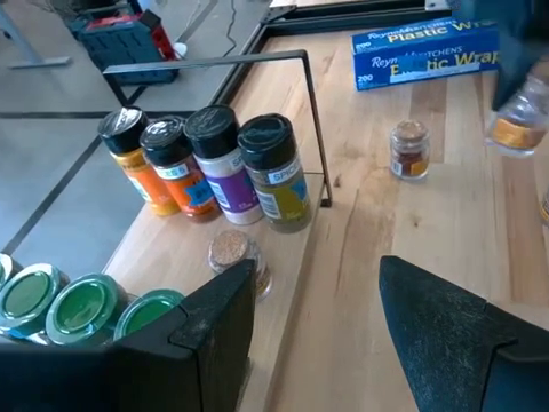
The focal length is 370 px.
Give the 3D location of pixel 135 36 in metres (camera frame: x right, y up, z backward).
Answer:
(-0.805, 0.984, -2.153)

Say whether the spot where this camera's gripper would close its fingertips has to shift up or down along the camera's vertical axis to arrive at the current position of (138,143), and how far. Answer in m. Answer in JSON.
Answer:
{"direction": "up", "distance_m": 0.075}

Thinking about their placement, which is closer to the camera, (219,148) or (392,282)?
(392,282)

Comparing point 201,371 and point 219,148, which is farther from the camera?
point 219,148

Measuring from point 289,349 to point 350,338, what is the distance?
0.053 m

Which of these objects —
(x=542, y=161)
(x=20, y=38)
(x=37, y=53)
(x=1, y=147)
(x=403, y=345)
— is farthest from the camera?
(x=37, y=53)

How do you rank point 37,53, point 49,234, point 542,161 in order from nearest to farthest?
point 542,161 → point 49,234 → point 37,53

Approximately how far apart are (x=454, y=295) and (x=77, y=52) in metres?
3.681

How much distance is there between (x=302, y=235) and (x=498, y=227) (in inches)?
7.36

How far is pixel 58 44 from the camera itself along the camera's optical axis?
328.6 centimetres

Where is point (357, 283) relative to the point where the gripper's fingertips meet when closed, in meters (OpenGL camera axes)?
(0.066, -0.052, -0.235)

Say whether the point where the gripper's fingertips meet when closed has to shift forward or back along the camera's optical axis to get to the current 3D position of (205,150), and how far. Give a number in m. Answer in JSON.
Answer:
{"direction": "forward", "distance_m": 0.185}

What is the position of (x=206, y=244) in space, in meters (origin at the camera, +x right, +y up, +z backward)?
(-0.066, -0.037, -0.359)

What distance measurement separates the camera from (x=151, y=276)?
0.350 m

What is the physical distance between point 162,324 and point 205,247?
0.295 metres

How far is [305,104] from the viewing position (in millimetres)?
544

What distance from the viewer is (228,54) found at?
2.444m

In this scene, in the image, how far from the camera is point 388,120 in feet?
1.570

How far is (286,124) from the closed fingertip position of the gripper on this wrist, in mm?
192

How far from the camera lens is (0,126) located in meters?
2.551

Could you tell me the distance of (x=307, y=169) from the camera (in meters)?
0.457

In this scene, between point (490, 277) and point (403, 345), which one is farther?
point (490, 277)

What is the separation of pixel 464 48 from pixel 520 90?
0.244 metres

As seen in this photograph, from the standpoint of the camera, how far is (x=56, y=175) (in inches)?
79.63

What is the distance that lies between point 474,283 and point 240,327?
299 mm

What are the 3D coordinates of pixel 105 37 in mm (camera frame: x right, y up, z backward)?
(-1006, 1006, -2214)

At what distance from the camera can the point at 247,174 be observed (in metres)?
0.318
